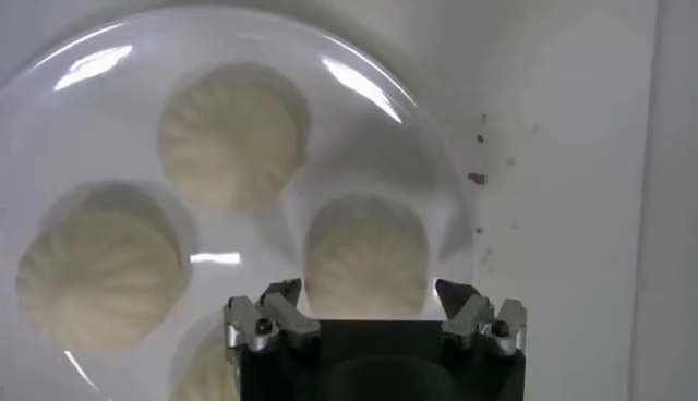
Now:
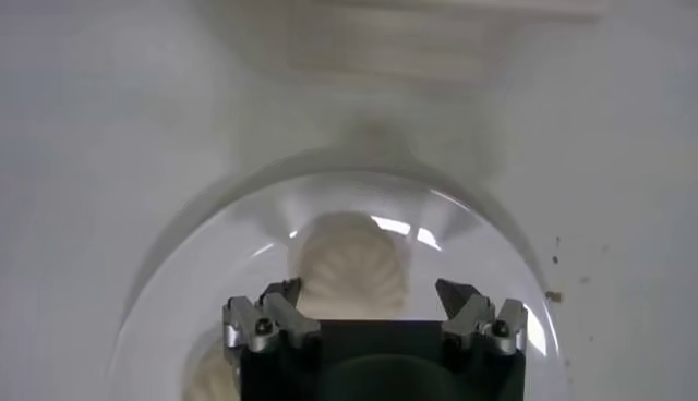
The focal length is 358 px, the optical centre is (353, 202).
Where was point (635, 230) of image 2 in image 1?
[571, 110]
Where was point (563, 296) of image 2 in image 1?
[487, 178]
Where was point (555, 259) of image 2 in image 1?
[480, 138]
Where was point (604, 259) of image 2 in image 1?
[536, 141]
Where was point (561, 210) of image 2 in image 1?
[489, 83]
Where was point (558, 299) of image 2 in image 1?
[482, 181]
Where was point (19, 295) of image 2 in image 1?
out of view
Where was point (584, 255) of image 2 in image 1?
[513, 135]
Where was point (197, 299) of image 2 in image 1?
[43, 158]
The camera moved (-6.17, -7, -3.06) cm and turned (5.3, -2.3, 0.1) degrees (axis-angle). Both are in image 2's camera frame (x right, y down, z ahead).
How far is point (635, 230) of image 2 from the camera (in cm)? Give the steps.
Same point in image 1: (571, 110)
Lens distortion: small
Without the rotation = (571, 110) rotated by (-5.3, 2.3, -0.1) degrees = (587, 142)
Disparity in y = 142 − 230 = -88 px
Pixels from centre = 142 − 202 = -60 px
Depth = (focal length × move down − pixels from centre × move ahead) ÷ disparity = (358 × (-7) − (-60) × (-3.06)) ÷ (-88) = (-2506 − 183.6) ÷ (-88) = -2689.6 ÷ (-88) = 30.6 cm
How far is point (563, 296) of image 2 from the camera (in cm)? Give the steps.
Same point in image 1: (487, 178)
Lens distortion: small
Without the rotation = (487, 178) rotated by (-5.3, 2.3, -0.1) degrees = (503, 211)
Disparity in y = 211 − 296 = -85 px
Pixels from centre = 211 − 202 = 9 px
Depth = (focal length × move down − pixels from centre × move ahead) ÷ disparity = (358 × (-7) − 9 × (-3.06)) ÷ (-85) = (-2506 − (-27.54)) ÷ (-85) = -2478.46 ÷ (-85) = 29.2 cm
